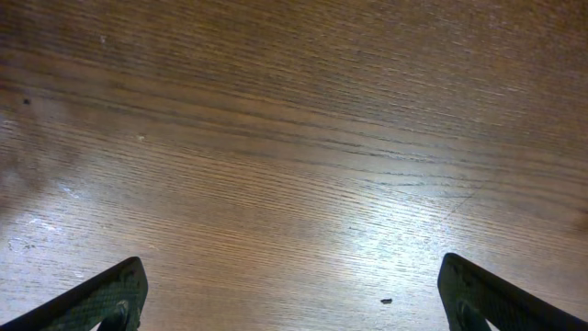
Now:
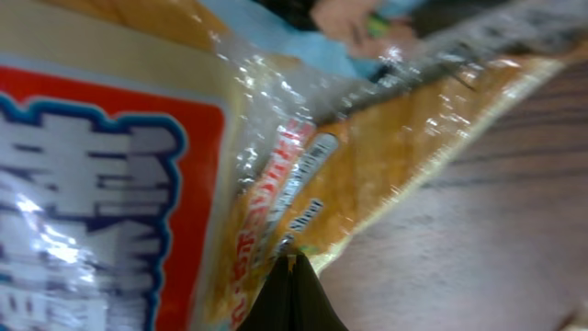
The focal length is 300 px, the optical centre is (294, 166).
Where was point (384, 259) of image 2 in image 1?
[536, 245]
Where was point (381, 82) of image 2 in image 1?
out of view
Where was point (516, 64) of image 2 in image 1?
out of view
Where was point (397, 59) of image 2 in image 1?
out of view
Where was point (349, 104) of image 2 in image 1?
out of view
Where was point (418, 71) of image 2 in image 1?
out of view
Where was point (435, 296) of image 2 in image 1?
[540, 280]
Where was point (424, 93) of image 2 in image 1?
out of view
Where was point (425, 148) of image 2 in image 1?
out of view
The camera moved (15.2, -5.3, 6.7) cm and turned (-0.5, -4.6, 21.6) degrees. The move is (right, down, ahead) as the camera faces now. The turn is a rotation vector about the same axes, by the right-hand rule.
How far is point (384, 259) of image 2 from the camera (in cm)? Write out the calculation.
In image 1: (536, 245)
Lens distortion: small
With the camera's turn undone = (536, 245) rotated by (0.5, 4.6, -21.6) degrees = (591, 142)
Parallax in x = 591 - 384 = 207 px
Pixels from centre = 591 - 294 = 297 px
Depth = (focal length * move right - pixels from centre * move ahead) / parallax = (300 * 15.2 - 297 * 6.7) / 207 = (4560 - 1989.9) / 207 = 2570.1 / 207 = 12.4 cm
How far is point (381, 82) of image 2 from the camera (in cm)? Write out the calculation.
In image 1: out of view, so can't triangulate
Depth ~ 8.8 cm
